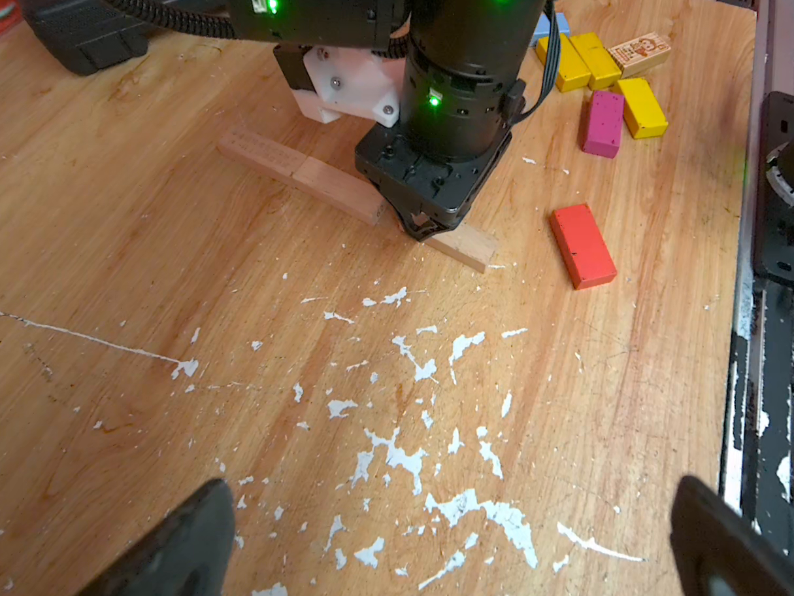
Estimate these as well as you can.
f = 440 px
### I want to know the distance between the gripper fingertips and the red block near (x=582, y=245).
26.6 cm

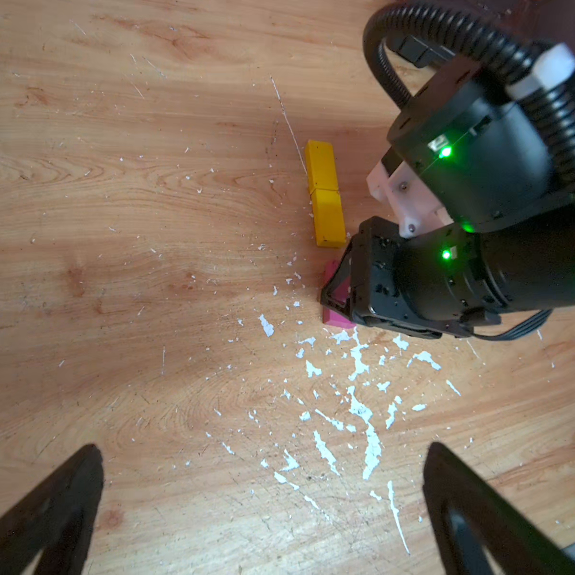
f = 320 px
### I want to know the distance between the gripper fingertips and the yellow block near (x=325, y=198).
29.2 cm

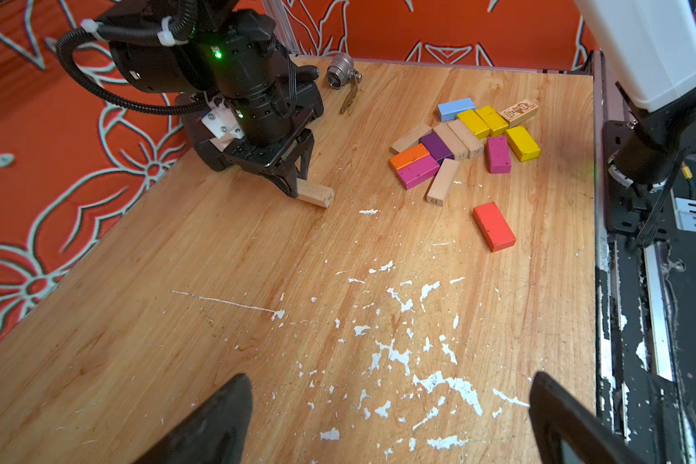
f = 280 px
### I want to know the distance between the gripper fingertips and the plain block near (x=444, y=178).
35.0 cm

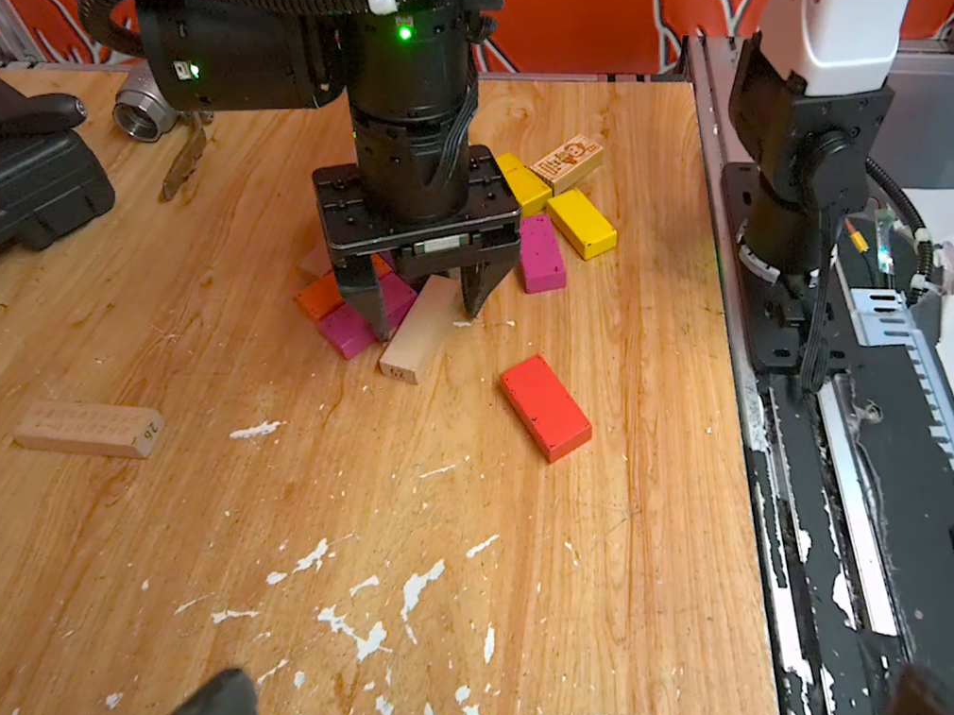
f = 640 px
### I want to know the distance between the gripper fingertips and the red block near (x=557, y=425).
27.8 cm

